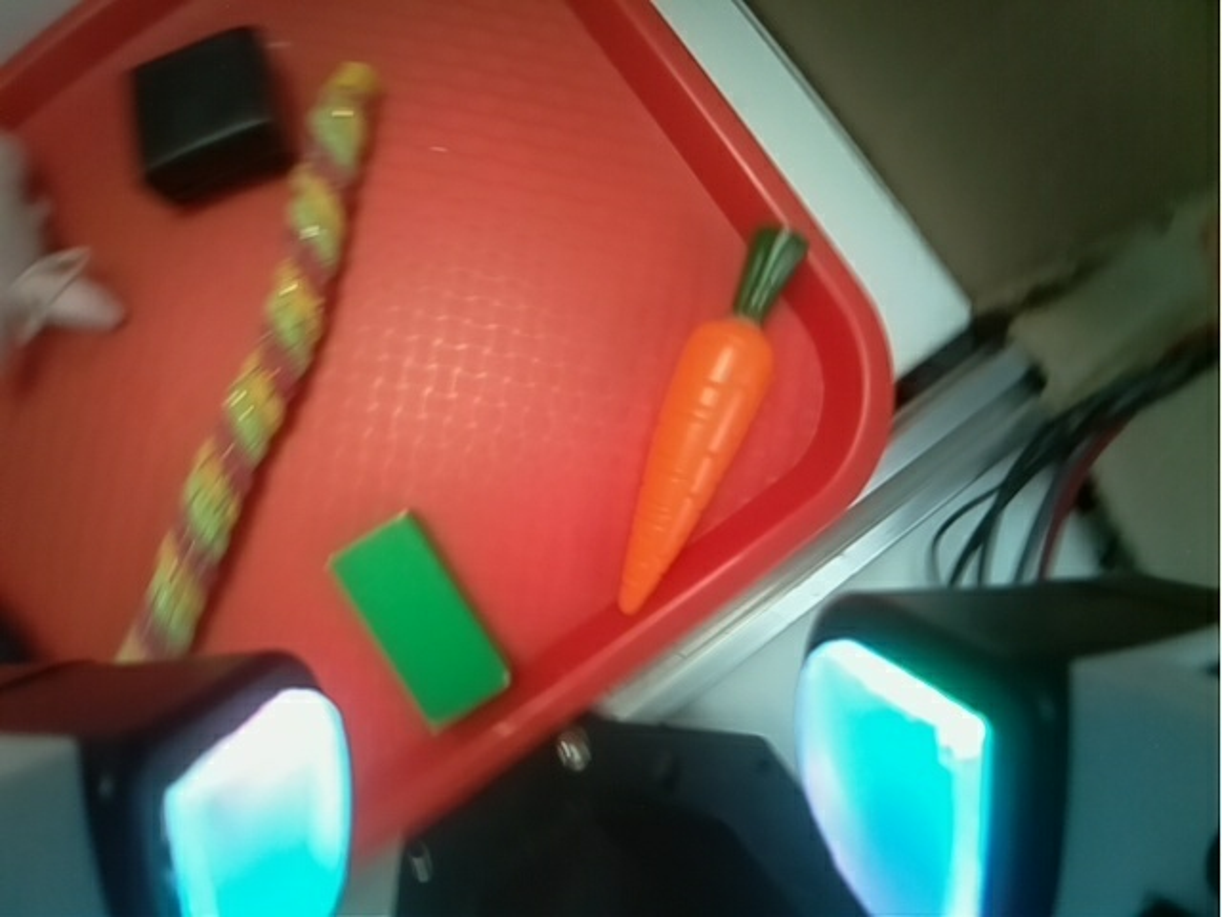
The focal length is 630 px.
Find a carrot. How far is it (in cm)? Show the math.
Position in the image: (699, 446)
Edges: (632, 611), (780, 226)
Span in pixels = sqrt((780 - 632)^2 + (611 - 226)^2) = 412 px
True span: about 13.0 cm
Distance = focal length * true span / span in pixels = 630 * 13.0 / 412 = 19.9 cm
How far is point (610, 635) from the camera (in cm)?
19.6
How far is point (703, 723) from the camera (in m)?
0.21
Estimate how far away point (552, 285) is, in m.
0.21
